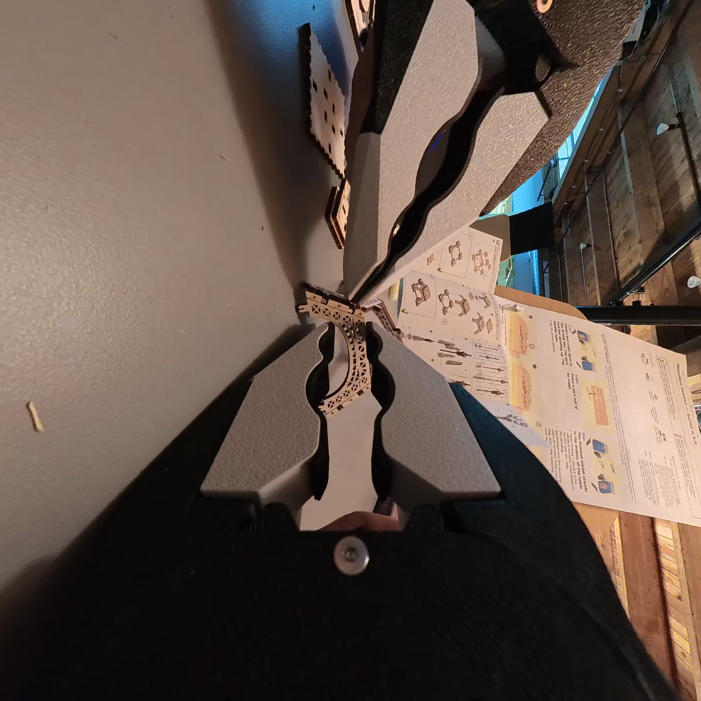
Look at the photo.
### Please tell me the depth of the point at x=608, y=606 as seen from the camera. Round it. Tell me briefly.
Roughly 5 cm.

### Can you tell me whether the point at x=491, y=617 or the point at x=314, y=125 is closer to the camera? Tell me briefly.
That's the point at x=491, y=617.

### If I'm looking through this camera, how far away is the point at x=663, y=534? Round it. Tell me briefly.
It's 371 cm away.

### Measure the point at x=314, y=125 to the point at x=491, y=617, straight line. Round it. Tell me briefly.
It's about 18 cm.

### Would you say the point at x=482, y=433 sits under 20 cm away from the camera?
yes

